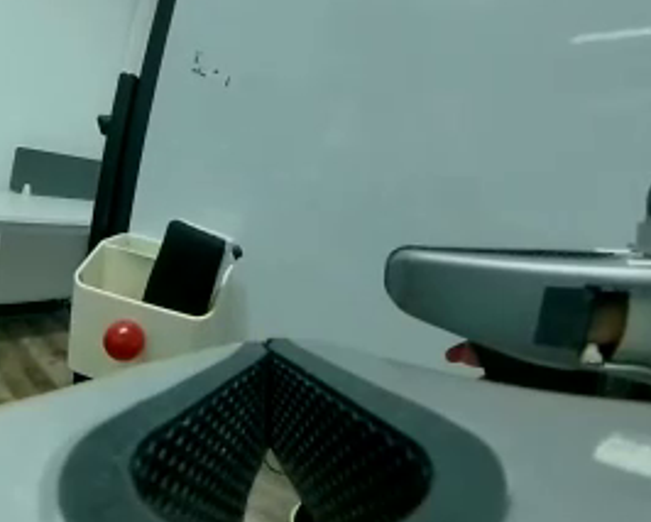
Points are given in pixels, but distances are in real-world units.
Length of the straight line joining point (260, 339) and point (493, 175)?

Point (260, 339) and point (493, 175) sit about 29.0 centimetres from each other.

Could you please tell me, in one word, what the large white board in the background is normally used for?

Writing

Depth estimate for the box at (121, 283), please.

Along the camera's viewing axis, the box at (121, 283) is 31.0 centimetres out.

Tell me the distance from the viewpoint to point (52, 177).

The estimated depth of point (52, 177) from the camera is 170.2 centimetres.

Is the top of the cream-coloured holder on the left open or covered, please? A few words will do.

Open at the top

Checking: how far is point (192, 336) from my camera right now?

The image puts point (192, 336) at a depth of 27.4 centimetres.

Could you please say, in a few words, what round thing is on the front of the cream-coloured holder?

A red ball-shaped knob

